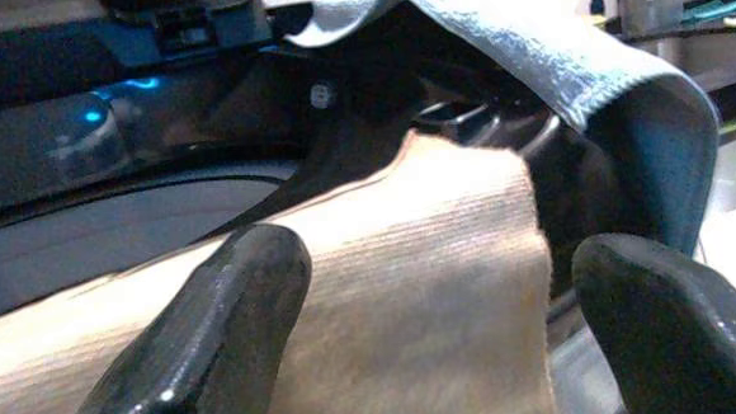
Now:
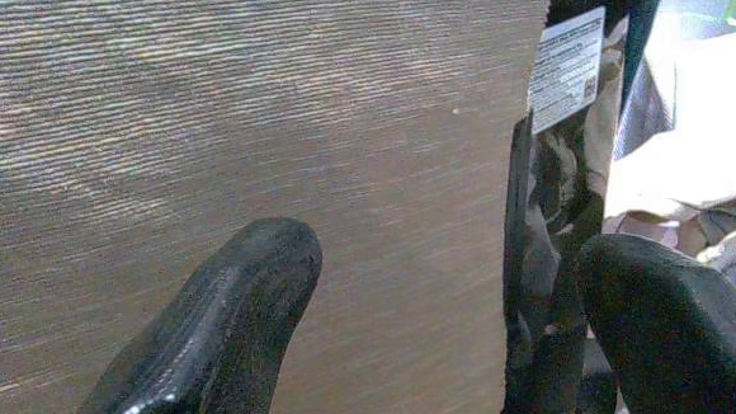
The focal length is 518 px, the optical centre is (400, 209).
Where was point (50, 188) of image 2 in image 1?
out of view
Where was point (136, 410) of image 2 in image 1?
on the gripper
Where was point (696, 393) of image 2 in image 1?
on the gripper
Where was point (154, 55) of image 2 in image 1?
out of view
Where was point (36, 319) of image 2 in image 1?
out of view
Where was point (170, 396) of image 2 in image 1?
on the gripper
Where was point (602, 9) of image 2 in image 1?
hidden
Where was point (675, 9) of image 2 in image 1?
hidden
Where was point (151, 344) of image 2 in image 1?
on the gripper
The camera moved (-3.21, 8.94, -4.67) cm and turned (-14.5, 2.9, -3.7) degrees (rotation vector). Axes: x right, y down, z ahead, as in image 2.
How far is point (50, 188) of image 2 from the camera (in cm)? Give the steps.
Match in image 1: out of view, so can't triangulate
Estimated depth ≈ 14.7 cm
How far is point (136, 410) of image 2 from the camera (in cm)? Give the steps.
Match in image 1: it moves with the camera, so can't triangulate
Estimated depth ≈ 5.5 cm
